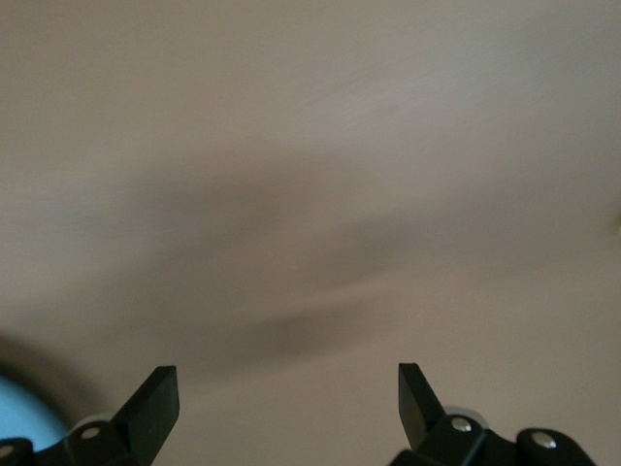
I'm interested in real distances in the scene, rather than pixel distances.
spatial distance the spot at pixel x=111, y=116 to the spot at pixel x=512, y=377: 302mm
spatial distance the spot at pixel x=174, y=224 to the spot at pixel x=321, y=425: 168mm
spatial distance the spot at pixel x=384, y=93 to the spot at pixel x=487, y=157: 72mm
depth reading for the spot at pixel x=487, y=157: 220mm
